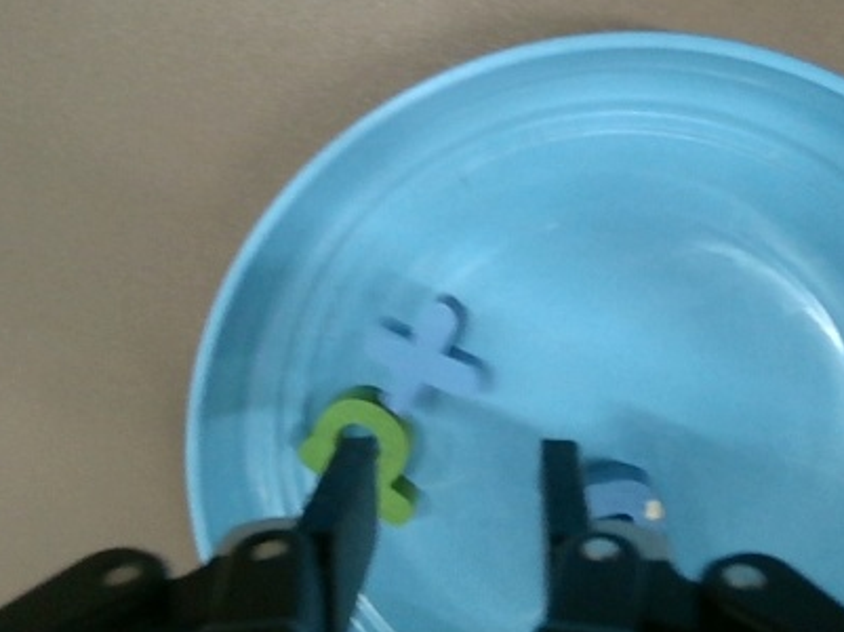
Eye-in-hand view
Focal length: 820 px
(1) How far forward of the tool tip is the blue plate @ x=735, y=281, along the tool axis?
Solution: 1.2 inches
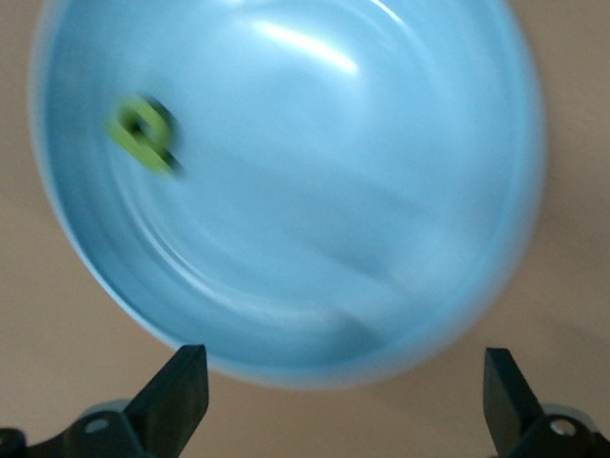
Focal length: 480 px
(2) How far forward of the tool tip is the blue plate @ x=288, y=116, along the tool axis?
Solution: 1.6 inches
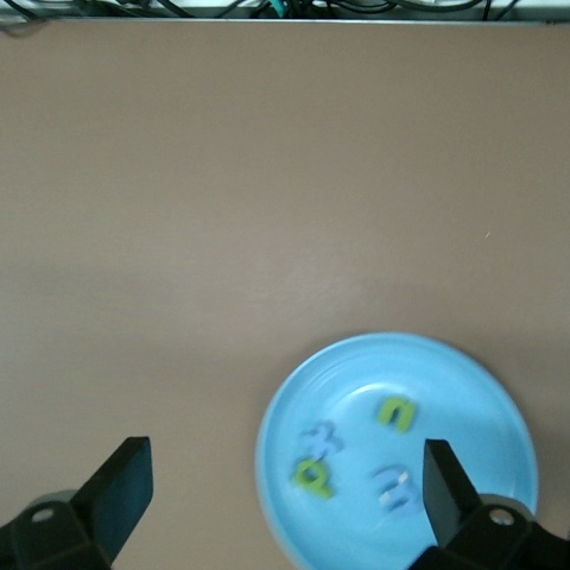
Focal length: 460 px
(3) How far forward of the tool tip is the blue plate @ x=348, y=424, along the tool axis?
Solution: 7.6 inches
